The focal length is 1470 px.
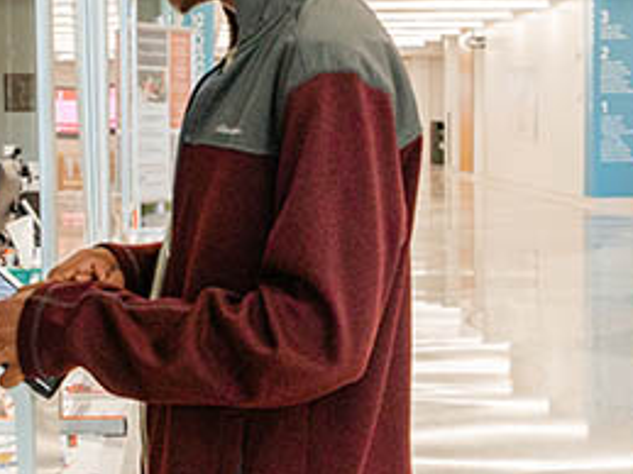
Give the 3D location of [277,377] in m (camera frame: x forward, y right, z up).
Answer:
(1.37, -0.04, -0.13)

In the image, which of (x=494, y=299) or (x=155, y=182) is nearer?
(x=155, y=182)

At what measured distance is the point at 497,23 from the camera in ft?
95.7

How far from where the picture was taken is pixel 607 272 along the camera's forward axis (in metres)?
13.2

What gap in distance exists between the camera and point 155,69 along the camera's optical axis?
8414mm

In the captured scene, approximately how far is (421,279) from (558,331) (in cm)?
286

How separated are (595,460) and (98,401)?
139 inches

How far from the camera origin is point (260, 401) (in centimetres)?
139

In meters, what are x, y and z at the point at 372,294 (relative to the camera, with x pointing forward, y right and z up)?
(1.40, 0.05, -0.05)

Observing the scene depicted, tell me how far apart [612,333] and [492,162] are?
21.5 metres

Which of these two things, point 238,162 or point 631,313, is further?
point 631,313

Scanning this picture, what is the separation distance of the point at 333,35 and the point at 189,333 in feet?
1.05

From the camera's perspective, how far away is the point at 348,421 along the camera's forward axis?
4.94 ft

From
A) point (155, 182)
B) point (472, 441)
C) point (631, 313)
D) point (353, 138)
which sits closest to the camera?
point (353, 138)

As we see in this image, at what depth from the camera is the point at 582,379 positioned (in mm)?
7800

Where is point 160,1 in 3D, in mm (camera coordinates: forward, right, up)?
(15499, -1645, 2500)

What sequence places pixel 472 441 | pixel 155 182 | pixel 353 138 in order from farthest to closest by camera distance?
pixel 155 182 → pixel 472 441 → pixel 353 138

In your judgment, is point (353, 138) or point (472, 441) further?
point (472, 441)

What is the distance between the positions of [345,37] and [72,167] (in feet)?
6.04

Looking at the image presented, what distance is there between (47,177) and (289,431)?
78cm

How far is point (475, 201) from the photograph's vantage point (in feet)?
79.5

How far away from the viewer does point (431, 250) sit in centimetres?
1516

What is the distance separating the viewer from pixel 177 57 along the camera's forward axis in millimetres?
9416
